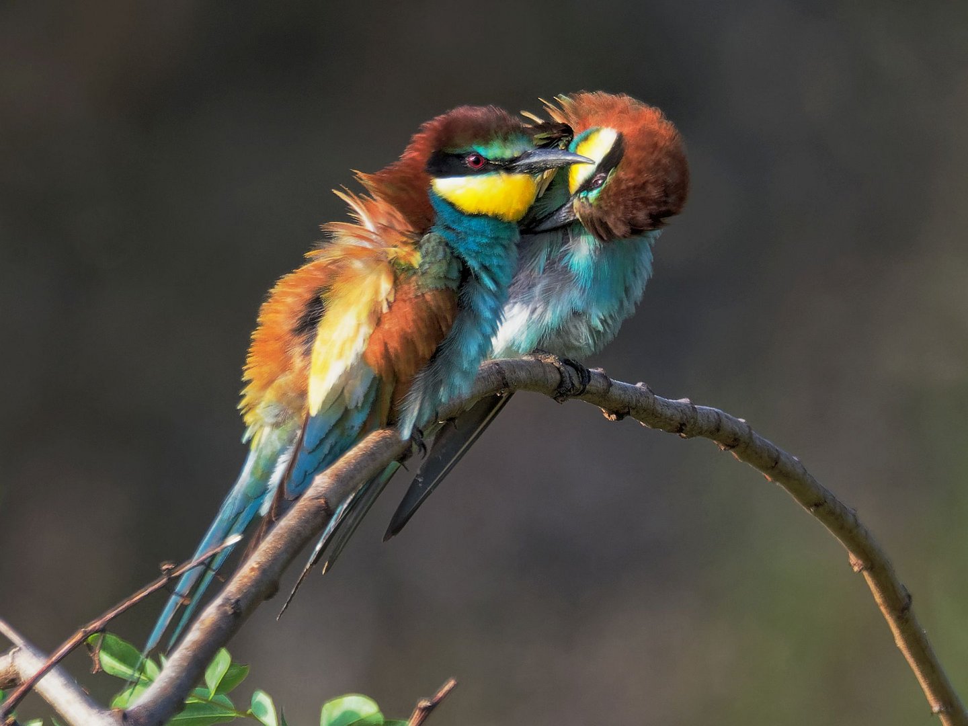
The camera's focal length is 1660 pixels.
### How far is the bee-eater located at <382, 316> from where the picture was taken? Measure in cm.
Approx. 54.1 centimetres.

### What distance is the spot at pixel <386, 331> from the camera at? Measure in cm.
Approx. 54.2 centimetres.

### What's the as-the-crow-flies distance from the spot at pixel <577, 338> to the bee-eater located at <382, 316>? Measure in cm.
Approx. 19.0 centimetres.

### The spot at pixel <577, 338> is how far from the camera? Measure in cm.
Approx. 71.5 centimetres.

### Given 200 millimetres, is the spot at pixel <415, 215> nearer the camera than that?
No.

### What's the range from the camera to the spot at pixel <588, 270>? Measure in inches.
Approx. 28.1 inches.

